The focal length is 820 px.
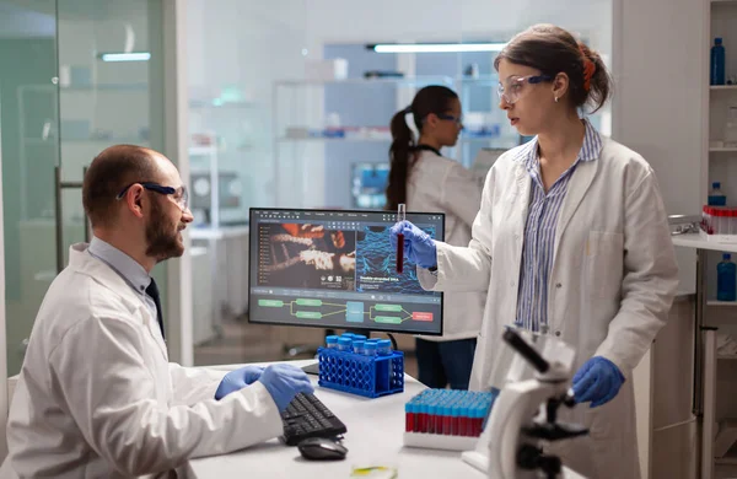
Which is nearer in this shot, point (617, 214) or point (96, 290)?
point (96, 290)

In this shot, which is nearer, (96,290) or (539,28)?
(96,290)

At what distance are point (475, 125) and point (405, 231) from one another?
397cm

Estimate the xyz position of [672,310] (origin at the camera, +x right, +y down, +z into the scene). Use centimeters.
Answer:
(123, 29, 332)

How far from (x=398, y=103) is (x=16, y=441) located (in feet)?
22.6

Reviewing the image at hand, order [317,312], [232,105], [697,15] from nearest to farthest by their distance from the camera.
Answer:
[317,312] < [697,15] < [232,105]

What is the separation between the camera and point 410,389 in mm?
2209

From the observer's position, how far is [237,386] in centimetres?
199

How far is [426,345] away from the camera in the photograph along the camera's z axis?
11.4 ft

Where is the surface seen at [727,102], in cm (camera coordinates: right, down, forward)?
(176, -67, 402)

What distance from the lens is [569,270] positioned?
1.94 metres

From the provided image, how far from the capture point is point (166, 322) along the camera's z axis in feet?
12.7

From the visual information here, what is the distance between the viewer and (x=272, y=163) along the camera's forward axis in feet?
21.2

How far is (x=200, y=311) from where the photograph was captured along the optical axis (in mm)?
5273

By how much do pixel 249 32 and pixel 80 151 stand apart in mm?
2944

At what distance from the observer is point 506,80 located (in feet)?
6.64

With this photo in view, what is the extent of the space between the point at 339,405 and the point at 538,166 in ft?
2.58

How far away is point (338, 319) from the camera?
91.4 inches

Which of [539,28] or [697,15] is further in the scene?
[697,15]

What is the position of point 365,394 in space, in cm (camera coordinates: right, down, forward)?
(-1, 40, 212)

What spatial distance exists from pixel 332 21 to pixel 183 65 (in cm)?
457

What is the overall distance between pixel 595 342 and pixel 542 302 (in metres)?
0.15

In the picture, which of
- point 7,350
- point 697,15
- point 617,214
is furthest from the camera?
point 697,15
